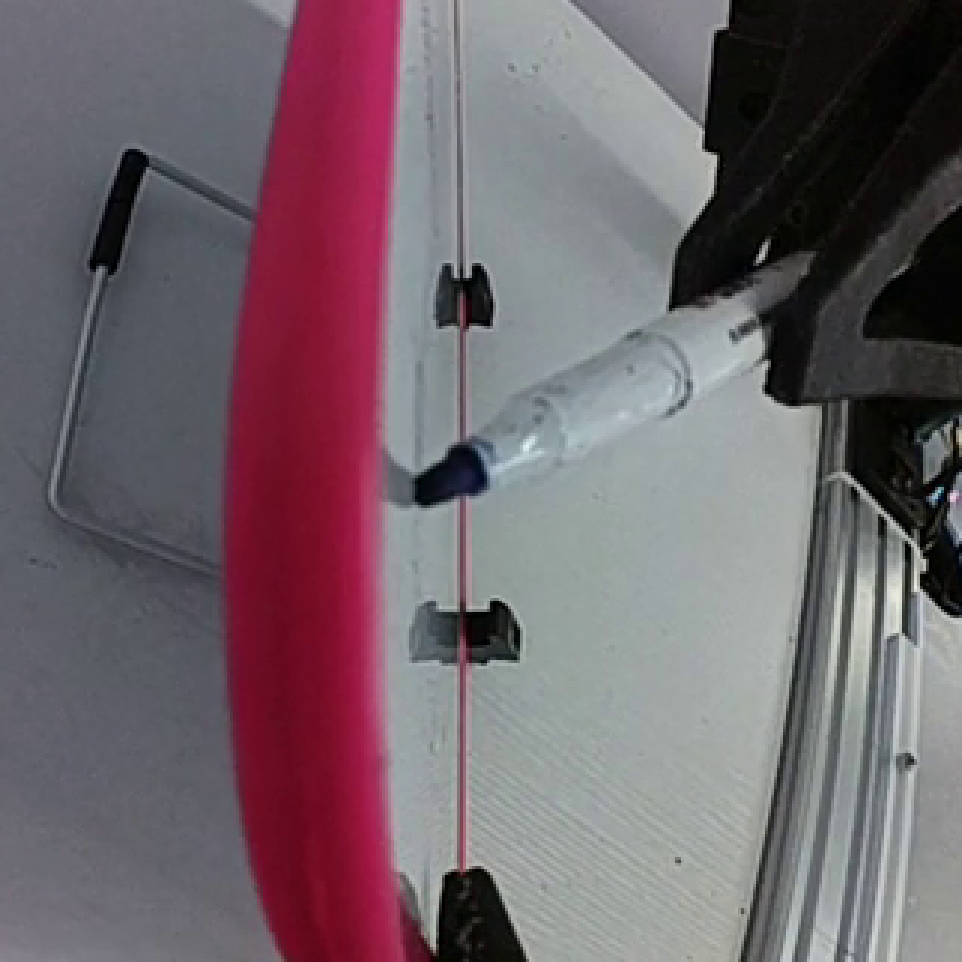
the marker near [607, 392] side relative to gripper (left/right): right
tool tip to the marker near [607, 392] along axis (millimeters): 24
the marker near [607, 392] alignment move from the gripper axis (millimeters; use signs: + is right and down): [18, -45]
